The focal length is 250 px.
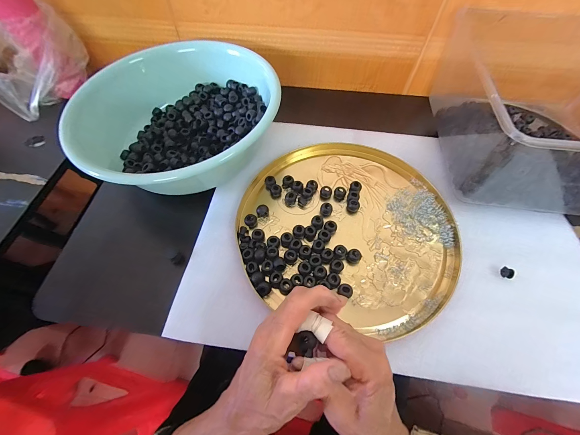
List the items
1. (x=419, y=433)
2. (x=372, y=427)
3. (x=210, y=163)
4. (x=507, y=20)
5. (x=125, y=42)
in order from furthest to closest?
(x=125, y=42)
(x=419, y=433)
(x=507, y=20)
(x=210, y=163)
(x=372, y=427)

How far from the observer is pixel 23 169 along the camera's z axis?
0.442 m

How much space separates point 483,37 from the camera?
1.399ft

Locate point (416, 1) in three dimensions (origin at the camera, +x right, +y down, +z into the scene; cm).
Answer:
(20.0, -34.1, 40.1)

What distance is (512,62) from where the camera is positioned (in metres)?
0.460

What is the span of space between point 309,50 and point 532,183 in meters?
0.429

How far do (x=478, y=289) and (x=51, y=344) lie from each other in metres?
1.327

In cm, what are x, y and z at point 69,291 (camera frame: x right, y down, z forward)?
(-28.5, 9.5, 32.9)

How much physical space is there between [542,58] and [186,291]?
2.293 ft

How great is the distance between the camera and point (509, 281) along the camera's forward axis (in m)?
0.318

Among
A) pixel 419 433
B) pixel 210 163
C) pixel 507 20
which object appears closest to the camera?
pixel 210 163

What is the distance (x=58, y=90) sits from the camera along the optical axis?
0.445m

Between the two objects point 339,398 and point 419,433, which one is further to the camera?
point 419,433

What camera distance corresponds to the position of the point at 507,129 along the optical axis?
0.262 meters

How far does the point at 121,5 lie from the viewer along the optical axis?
46.2 cm

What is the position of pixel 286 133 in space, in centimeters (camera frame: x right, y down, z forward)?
(-0.6, -15.3, 46.2)

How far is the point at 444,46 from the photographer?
445 mm

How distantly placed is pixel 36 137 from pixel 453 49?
0.740 m

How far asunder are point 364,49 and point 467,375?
0.525 m

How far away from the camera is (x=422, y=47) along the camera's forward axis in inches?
17.79

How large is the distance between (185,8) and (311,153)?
13.48 inches

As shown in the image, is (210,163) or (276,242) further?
(276,242)

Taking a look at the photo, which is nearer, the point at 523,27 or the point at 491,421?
the point at 523,27
